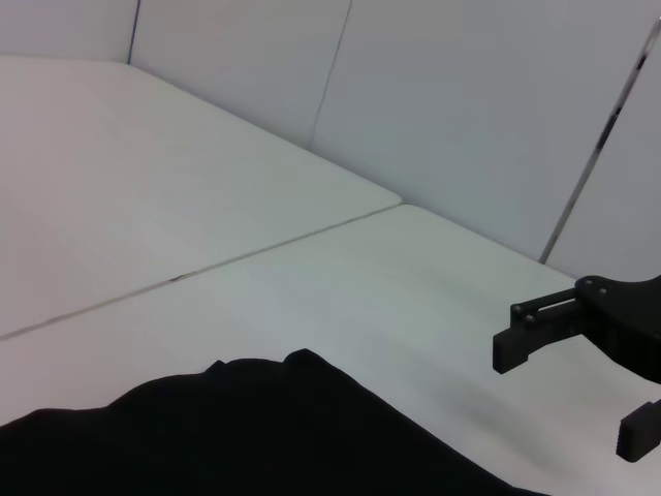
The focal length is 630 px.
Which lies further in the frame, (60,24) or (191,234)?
(60,24)

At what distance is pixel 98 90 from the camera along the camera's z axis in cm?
88.9

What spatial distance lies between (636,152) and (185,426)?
625 millimetres

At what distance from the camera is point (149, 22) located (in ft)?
3.48

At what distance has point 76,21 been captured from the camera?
38.53 inches

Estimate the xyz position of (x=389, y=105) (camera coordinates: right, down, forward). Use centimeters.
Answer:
(9.3, -20.6, 88.5)

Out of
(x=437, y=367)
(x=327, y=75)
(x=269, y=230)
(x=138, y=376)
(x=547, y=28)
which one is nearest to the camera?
(x=138, y=376)

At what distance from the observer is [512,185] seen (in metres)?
0.82

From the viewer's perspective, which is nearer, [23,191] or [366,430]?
[366,430]

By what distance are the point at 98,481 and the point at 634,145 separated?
26.89 inches

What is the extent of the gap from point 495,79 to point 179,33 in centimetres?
52.9

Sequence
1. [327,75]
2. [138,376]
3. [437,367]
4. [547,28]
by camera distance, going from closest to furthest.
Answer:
[138,376], [437,367], [547,28], [327,75]

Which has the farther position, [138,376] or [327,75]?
[327,75]

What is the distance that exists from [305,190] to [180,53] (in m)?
0.42

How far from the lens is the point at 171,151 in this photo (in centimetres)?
76.1

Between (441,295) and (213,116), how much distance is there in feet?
1.66

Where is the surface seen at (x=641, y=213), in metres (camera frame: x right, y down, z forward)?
(0.376, -0.046, 0.751)

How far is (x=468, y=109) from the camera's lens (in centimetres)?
82.9

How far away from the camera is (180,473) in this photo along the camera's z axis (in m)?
0.32

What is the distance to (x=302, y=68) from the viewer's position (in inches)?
37.09

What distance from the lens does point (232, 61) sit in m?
1.00

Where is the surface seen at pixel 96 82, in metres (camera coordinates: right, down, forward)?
(-0.331, -0.248, 0.926)

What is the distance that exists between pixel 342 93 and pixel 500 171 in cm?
25.7
